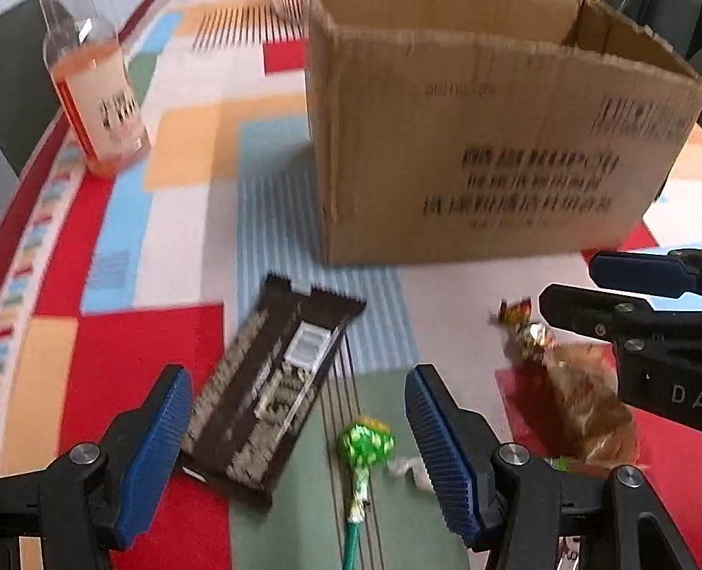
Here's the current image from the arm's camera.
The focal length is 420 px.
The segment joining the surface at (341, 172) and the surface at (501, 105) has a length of 8 cm.
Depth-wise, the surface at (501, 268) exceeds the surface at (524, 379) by 4 cm.
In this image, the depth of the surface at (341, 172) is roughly 20 cm.
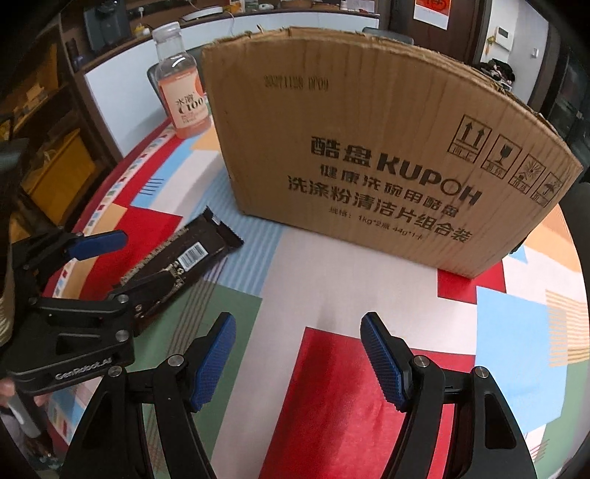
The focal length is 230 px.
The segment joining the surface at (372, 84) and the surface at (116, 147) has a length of 100 cm.
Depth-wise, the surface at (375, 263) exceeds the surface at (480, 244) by 6 cm.
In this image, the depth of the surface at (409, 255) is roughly 17 cm.
